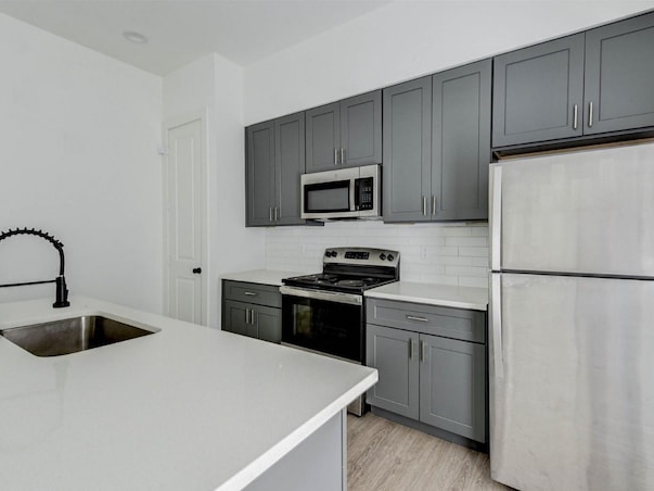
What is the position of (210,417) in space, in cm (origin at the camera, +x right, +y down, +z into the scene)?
(-25, 37, 78)

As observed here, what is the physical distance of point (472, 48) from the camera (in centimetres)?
226

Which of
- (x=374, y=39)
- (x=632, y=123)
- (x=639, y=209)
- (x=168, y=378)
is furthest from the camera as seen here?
(x=374, y=39)

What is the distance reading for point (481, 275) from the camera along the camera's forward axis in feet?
8.36

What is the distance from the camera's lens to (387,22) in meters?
2.63

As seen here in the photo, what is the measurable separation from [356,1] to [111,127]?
95.2 inches

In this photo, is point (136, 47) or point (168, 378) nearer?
point (168, 378)

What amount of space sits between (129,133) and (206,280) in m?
1.62

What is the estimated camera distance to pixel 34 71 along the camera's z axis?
9.30 ft

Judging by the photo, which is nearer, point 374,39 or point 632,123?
point 632,123

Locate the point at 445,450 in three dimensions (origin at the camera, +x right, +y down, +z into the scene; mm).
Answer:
(705, 1220, 2162)

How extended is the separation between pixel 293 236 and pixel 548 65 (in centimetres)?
241

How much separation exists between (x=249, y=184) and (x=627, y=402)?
3.13 m

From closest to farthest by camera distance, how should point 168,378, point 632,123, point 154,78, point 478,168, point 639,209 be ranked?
point 168,378 < point 639,209 < point 632,123 < point 478,168 < point 154,78

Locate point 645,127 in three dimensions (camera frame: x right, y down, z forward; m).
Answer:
(1.54, -0.57, 1.75)

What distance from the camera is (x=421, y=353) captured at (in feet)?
7.38

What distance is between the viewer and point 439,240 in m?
2.73

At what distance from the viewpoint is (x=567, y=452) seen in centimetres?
163

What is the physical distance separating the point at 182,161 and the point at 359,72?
191 cm

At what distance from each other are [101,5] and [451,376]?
3459 mm

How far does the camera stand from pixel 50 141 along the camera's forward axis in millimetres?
2928

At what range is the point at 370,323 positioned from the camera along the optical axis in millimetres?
2436

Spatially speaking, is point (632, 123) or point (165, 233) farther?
point (165, 233)
